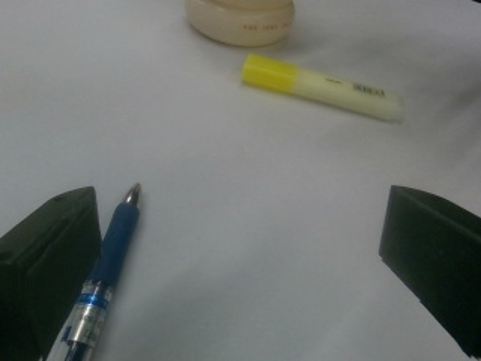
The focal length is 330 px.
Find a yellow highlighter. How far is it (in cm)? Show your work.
Pixel: (271, 74)
Opposite edges: (243, 67), (403, 109)
Size in pixels = √((403 - 243)² + (109 - 67)²) = 165 px
Real size ≈ 11.9 cm
Distance = focal length × real size / size in pixels = 330 × 11.9 / 165 = 23.8 cm
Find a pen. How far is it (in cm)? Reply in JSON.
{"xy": [83, 328], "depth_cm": 11.5}
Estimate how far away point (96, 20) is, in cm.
29.7
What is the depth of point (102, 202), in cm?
16.4
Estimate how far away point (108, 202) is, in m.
0.16
